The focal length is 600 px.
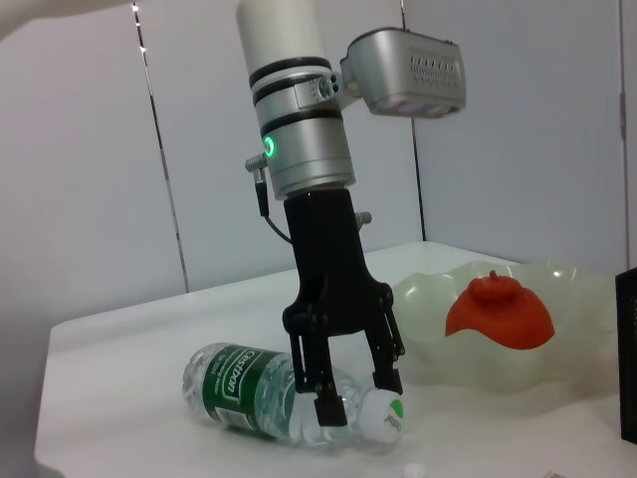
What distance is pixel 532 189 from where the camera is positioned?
2.554 ft

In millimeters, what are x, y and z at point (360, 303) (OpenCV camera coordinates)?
(22, 39, 373)

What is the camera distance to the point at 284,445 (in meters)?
0.437

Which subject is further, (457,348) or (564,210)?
(564,210)

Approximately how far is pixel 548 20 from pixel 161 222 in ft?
1.920

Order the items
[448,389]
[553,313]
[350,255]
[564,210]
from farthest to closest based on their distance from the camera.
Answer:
[564,210] → [553,313] → [448,389] → [350,255]

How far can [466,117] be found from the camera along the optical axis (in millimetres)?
869

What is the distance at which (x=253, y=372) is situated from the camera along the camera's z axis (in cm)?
44.1

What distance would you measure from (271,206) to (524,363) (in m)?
0.576

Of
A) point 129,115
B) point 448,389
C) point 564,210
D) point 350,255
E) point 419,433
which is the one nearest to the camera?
point 350,255

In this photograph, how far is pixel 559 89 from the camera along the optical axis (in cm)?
70.2

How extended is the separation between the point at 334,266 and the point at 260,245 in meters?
0.599

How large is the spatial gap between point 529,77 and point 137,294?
61.9 centimetres

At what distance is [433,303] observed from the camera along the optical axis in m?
0.606

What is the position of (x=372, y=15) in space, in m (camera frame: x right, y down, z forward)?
(0.073, -0.349, 0.941)

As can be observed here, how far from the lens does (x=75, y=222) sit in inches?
33.59

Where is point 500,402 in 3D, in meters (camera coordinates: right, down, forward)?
(0.132, 0.123, 0.460)

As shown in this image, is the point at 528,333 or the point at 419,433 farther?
the point at 528,333

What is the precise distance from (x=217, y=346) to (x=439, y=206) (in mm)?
579

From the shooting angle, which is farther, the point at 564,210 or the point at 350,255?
the point at 564,210

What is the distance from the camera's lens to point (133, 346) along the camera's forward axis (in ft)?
2.298

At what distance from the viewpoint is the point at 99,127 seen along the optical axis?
2.781ft

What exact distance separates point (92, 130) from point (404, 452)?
64.8 cm
